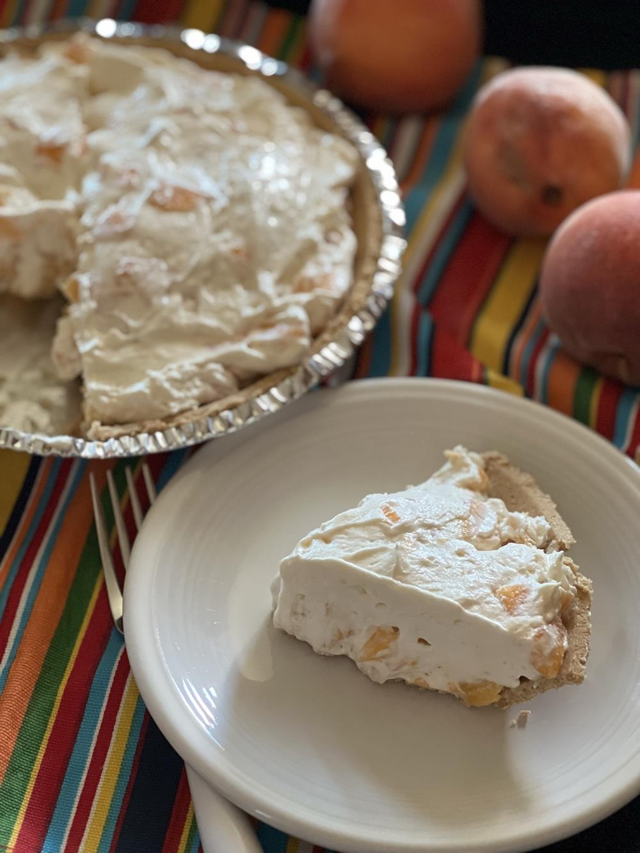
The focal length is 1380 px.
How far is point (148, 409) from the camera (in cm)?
48.9
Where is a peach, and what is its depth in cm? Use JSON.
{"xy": [543, 148], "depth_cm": 56.3}
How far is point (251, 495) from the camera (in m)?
0.494
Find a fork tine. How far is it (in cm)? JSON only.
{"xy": [106, 558], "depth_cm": 48.5}
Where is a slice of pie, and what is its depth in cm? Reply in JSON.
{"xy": [445, 587], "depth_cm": 43.1}
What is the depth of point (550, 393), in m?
0.542
